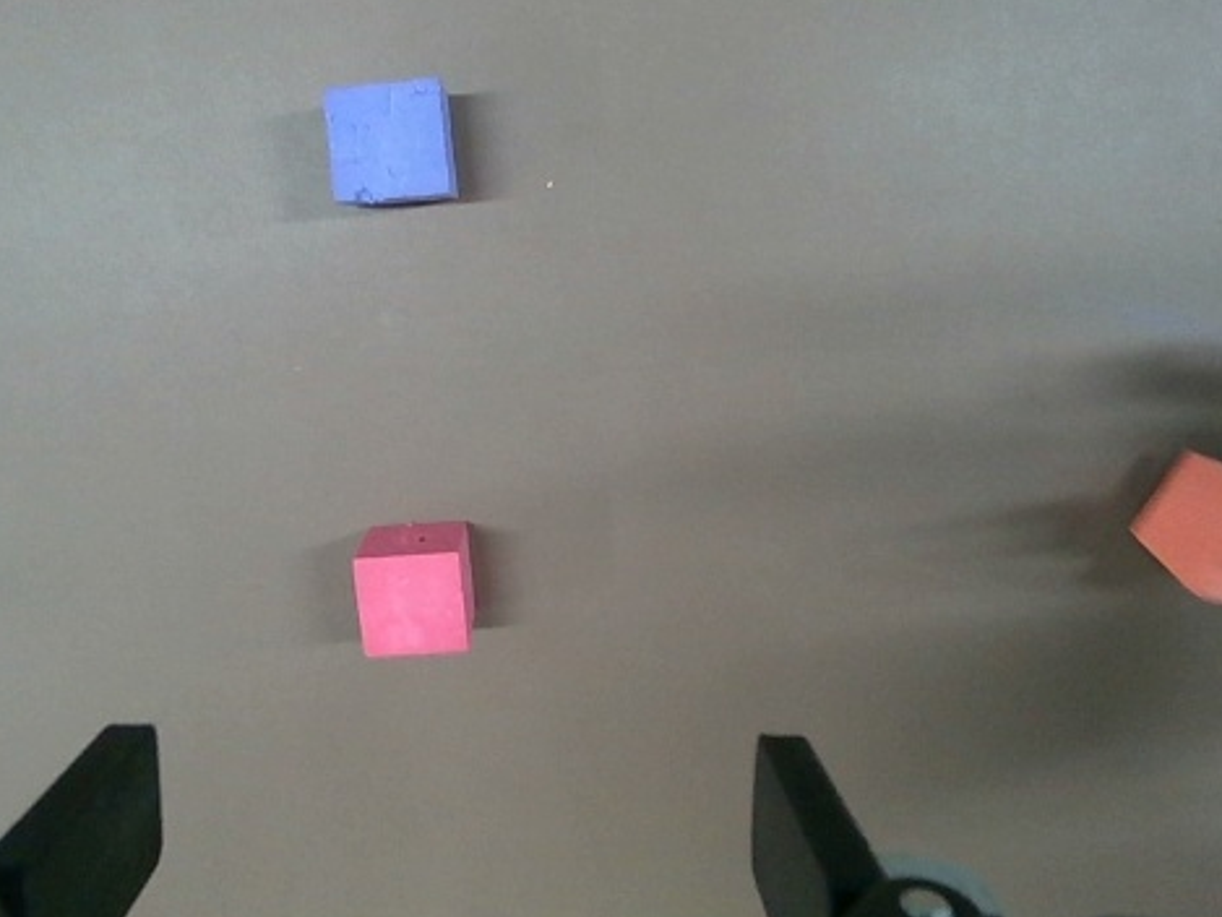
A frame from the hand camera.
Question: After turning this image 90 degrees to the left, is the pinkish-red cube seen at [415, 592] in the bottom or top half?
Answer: Bottom

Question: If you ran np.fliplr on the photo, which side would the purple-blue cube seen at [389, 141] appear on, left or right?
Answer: Right

